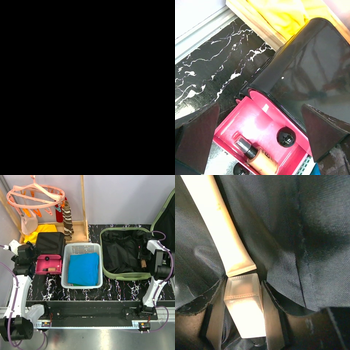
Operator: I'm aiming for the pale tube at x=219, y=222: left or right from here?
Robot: left
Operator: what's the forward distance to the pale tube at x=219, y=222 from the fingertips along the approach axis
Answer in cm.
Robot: approximately 2 cm
